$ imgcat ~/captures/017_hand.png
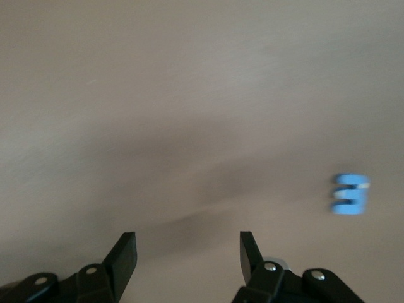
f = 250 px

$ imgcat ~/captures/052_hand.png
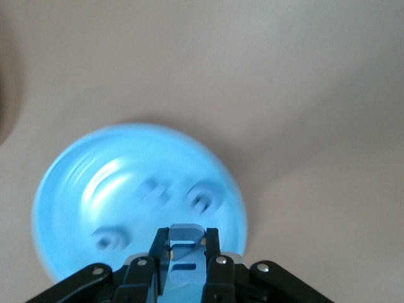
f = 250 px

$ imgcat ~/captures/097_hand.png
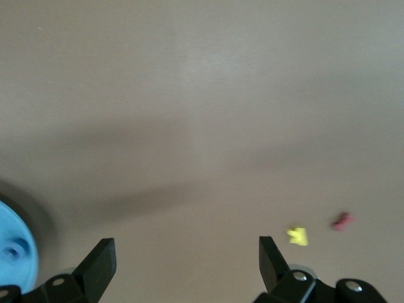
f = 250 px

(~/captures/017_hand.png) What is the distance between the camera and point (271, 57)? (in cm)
About 20.0 cm.

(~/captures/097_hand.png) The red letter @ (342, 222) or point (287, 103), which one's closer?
Point (287, 103).

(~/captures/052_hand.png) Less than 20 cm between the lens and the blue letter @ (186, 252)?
Yes.

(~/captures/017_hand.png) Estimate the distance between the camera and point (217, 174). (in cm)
About 21.5 cm.

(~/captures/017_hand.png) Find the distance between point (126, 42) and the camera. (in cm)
About 19.4 cm.

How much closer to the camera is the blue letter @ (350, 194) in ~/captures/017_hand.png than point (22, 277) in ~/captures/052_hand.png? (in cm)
5.5 cm.

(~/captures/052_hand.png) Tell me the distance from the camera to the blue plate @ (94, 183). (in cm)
About 23.9 cm.

